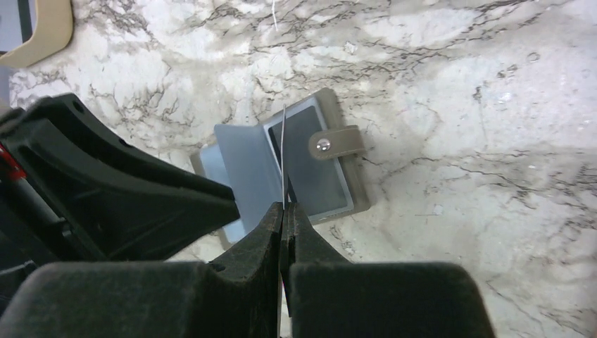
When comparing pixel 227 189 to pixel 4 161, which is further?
pixel 227 189

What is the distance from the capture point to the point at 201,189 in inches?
8.31

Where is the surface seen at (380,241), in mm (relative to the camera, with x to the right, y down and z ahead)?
(64, 56, 246)

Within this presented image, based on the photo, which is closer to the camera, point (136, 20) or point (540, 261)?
point (540, 261)

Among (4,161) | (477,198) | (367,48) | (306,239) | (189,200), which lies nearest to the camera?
(306,239)

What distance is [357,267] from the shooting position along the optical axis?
33 mm

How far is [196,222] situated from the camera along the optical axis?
0.196 metres

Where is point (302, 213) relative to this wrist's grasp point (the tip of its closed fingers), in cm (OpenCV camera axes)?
(0.7, -0.1, -2.6)

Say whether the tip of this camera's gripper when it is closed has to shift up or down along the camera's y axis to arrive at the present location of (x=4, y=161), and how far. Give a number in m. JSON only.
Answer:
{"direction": "up", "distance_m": 0.023}

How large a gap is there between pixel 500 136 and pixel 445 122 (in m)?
0.035

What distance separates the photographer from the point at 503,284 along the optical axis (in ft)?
0.683

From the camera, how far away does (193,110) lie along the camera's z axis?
0.326m

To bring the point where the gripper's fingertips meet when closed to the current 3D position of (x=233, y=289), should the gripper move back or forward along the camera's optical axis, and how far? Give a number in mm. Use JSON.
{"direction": "back", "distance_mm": 106}

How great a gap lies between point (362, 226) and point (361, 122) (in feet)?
0.276

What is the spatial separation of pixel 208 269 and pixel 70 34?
1.734ft

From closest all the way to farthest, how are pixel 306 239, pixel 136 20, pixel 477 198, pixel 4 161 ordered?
1. pixel 306 239
2. pixel 4 161
3. pixel 477 198
4. pixel 136 20

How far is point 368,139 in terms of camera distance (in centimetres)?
24.2

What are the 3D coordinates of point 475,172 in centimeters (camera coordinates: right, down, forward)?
(12.1, 0.1, 21.0)

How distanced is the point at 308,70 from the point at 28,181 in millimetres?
200

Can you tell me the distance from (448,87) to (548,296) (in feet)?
0.502

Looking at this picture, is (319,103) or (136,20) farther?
(136,20)

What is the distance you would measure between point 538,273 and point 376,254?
0.107m

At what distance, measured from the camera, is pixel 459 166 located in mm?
214

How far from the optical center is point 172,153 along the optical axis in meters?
0.348

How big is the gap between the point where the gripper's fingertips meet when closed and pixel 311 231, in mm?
48

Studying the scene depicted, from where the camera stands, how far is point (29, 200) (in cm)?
14.4

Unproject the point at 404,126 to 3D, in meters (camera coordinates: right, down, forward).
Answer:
(0.078, -0.034, 0.228)
